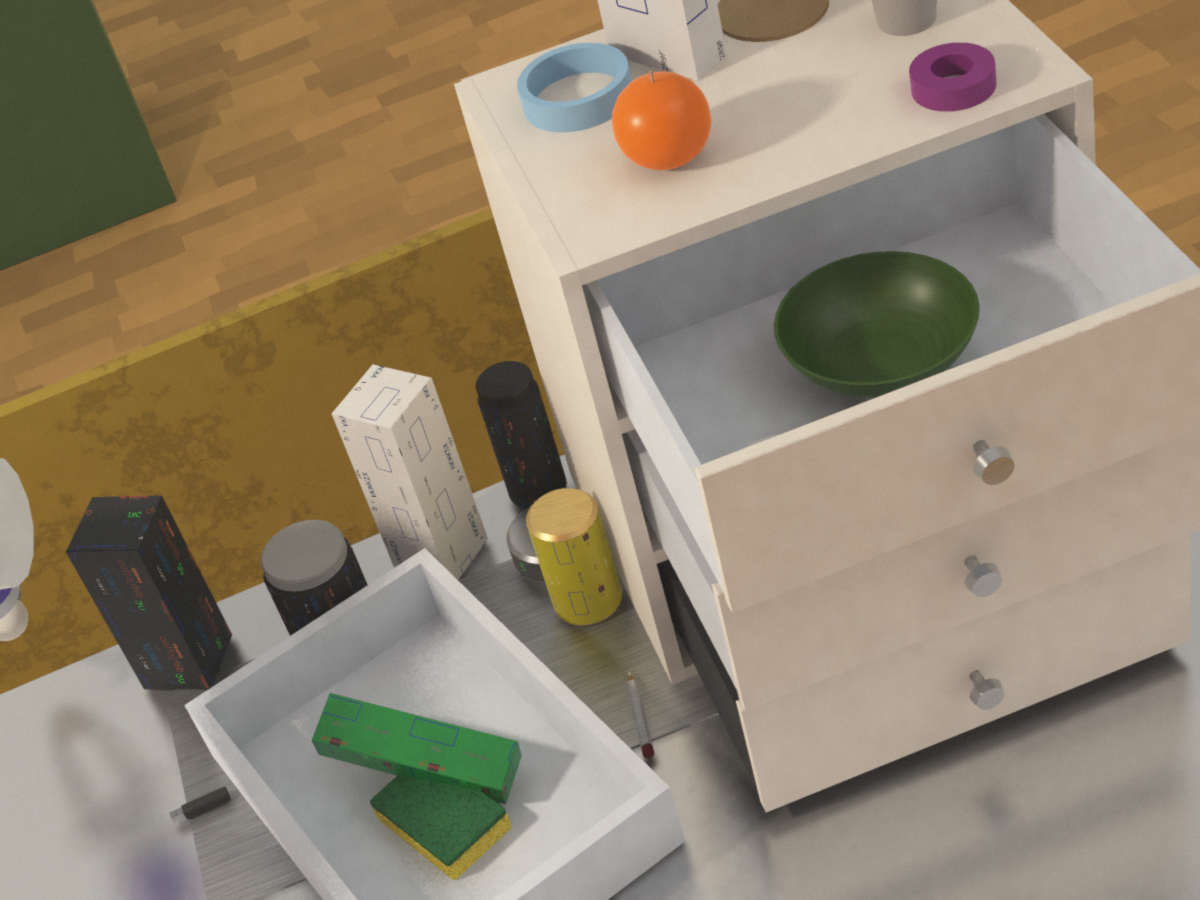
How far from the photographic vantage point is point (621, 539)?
1.673 m

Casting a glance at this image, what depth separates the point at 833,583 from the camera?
1.405m

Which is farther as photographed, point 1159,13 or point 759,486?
point 1159,13

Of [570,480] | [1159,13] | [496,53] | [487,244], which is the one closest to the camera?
[570,480]

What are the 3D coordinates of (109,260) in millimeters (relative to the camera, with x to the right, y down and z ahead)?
(-954, -369, 3748)

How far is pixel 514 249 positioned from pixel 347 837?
526 millimetres

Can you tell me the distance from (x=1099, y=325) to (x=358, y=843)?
2.564 ft

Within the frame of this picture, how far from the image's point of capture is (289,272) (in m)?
3.597

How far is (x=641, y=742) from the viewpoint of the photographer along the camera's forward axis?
1665 mm

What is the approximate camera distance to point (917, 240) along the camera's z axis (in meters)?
1.584

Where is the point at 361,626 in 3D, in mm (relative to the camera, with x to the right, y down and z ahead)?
(-220, 163, 1777)

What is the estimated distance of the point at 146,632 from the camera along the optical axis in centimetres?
177.6

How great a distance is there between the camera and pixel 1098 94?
3486 mm

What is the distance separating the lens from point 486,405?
182.7 centimetres

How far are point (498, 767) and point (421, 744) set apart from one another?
7.0cm

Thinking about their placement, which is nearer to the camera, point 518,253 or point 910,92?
point 910,92

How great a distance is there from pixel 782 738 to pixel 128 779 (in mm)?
631

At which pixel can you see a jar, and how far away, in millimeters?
(519,432), 1839 millimeters
